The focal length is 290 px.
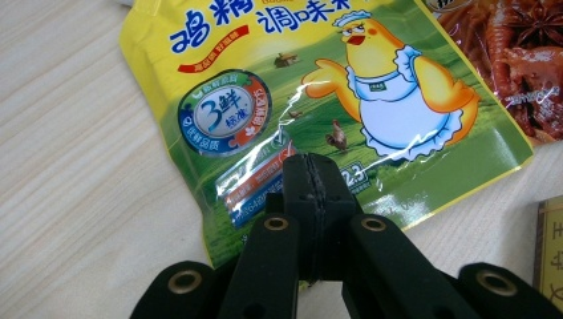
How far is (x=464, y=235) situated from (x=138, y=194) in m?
0.14

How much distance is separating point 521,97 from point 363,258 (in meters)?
0.12

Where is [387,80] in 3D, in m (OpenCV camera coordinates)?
(0.045, -0.034, 0.122)

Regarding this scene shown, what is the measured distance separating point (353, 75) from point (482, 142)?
0.06 m

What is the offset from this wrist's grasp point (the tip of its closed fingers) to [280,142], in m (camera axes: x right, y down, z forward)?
(-0.010, -0.014, 0.000)

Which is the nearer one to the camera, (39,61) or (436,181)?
(436,181)

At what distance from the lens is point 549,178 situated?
0.13m

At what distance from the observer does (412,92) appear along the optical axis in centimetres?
12.0

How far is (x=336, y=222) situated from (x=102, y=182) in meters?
0.12

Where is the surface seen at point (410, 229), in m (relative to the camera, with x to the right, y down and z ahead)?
(0.055, 0.030, 0.122)

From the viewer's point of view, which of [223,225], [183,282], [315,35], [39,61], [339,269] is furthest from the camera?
[39,61]

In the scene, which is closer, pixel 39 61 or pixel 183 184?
pixel 183 184

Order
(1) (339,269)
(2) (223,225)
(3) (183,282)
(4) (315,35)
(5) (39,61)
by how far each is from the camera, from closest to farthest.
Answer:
(3) (183,282)
(1) (339,269)
(2) (223,225)
(4) (315,35)
(5) (39,61)

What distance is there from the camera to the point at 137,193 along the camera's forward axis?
0.14 metres

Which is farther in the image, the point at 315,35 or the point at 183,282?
the point at 315,35

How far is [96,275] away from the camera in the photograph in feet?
0.40

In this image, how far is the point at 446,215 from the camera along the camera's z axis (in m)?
0.12

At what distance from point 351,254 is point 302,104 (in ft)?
0.22

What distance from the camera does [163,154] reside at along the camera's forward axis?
141 millimetres

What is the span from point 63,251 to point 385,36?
175 millimetres

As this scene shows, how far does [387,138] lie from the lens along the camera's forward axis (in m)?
0.11

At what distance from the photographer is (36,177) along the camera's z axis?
0.14m

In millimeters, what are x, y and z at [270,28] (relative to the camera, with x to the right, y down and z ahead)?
(-5, -63, 137)

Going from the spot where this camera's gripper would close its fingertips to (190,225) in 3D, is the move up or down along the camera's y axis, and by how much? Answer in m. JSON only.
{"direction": "down", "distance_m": 0.022}

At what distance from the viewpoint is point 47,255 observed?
4.99 inches

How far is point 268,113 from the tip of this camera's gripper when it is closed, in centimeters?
3.1

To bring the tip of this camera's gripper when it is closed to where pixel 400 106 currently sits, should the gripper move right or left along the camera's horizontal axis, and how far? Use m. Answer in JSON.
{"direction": "right", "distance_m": 0.039}
